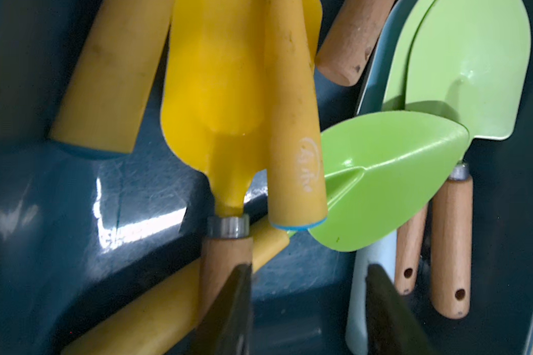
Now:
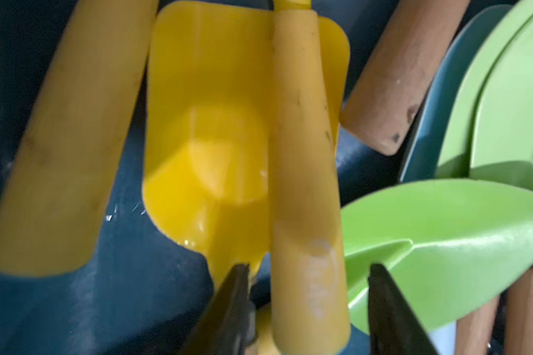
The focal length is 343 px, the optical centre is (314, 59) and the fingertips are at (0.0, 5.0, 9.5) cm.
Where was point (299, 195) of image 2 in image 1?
[292, 104]
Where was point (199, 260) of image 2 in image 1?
[201, 179]
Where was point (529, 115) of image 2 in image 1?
[443, 65]
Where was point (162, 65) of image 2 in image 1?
[181, 11]
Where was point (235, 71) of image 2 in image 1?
[237, 24]
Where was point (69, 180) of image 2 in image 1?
[127, 79]
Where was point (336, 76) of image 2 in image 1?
[312, 30]
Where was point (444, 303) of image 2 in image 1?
[388, 214]
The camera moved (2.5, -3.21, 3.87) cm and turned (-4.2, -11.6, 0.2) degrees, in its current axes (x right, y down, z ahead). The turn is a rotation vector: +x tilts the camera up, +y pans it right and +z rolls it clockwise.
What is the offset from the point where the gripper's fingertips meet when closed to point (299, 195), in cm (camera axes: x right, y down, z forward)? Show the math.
In image 1: (292, 104)
Lens distortion: small
With the camera's turn undone = (292, 104) rotated by (4.2, 11.6, -0.2) degrees = (362, 79)
Shift in y = 79 - 195 = -116 px
Pixels from centre = 79 - 59 = 20 px
Depth = (focal length × move down - pixels from centre × move ahead) / shift = (343 × (-3.21) - 20 × 3.87) / (-116) = (-1101.03 - 77.4) / (-116) = -1178.43 / (-116) = 10.2 cm
Right of the camera ≈ -0.4 cm
Down from the camera ≈ 3.8 cm
Offset = (right, down, depth) - fingertips = (-0.4, 3.8, 10.2) - (0.0, 5.0, 9.5) = (-0.4, -1.2, 0.7) cm
Would the fingertips close on that exact spot? maybe
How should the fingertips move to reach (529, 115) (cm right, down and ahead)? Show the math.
In image 1: (443, 65)
Lens distortion: small
With the camera's turn undone = (443, 65) rotated by (4.2, 11.6, -0.2) degrees = (530, 38)
Shift in y = 38 - 115 = -77 px
Pixels from centre = 38 - 59 = -21 px
Depth = (focal length × move down - pixels from centre × move ahead) / shift = (343 × (-3.21) - (-21) × 3.87) / (-77) = (-1101.03 - (-81.27)) / (-77) = -1019.76 / (-77) = 13.2 cm
Right of the camera ≈ 8.3 cm
Down from the camera ≈ 2.0 cm
Offset = (right, down, depth) - fingertips = (8.3, 2.0, 13.2) - (0.0, 5.0, 9.5) = (8.3, -3.0, 3.7) cm
Would the fingertips close on that exact spot? no
